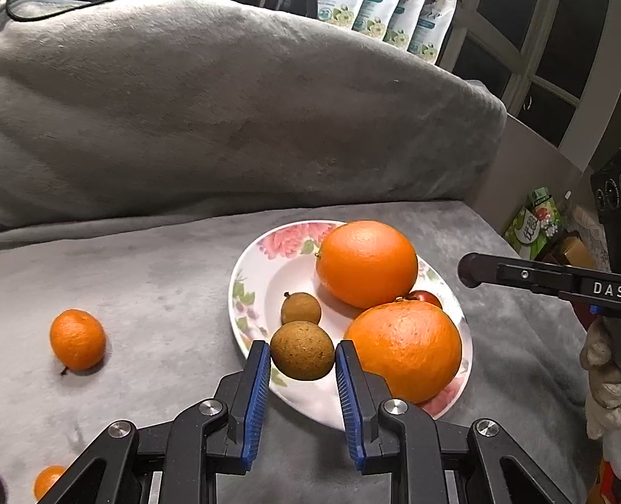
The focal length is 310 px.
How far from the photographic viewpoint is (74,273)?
0.185 m

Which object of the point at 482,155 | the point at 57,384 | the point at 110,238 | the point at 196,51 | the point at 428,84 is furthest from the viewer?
the point at 482,155

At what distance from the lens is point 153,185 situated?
0.756 ft

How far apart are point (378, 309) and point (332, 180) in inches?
7.51

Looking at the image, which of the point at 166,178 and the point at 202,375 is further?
the point at 166,178

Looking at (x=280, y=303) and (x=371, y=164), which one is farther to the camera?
(x=371, y=164)

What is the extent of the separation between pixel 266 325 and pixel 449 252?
0.253m

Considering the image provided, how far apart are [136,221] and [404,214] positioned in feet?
1.017

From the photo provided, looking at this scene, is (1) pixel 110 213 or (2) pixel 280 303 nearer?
(2) pixel 280 303

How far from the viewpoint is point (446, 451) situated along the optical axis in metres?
0.062

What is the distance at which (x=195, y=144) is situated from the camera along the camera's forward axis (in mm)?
219

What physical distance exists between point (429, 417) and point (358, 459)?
2.3cm

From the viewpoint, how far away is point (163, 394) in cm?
14.7

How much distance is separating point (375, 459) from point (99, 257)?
0.241 meters

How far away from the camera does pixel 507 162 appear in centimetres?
50.1

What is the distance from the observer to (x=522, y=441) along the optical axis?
0.164 meters

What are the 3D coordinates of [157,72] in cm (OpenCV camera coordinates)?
(-10.4, -12.7, 16.5)

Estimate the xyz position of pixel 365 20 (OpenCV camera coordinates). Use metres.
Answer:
(0.091, -0.380, 0.386)

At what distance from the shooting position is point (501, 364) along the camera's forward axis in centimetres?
22.1

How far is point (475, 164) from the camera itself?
42.7 cm

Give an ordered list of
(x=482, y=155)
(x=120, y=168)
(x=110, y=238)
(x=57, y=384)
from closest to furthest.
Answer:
(x=57, y=384) < (x=120, y=168) < (x=110, y=238) < (x=482, y=155)

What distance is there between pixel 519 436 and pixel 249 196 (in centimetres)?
32.8

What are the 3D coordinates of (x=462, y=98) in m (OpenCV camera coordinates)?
(0.201, -0.205, 0.330)
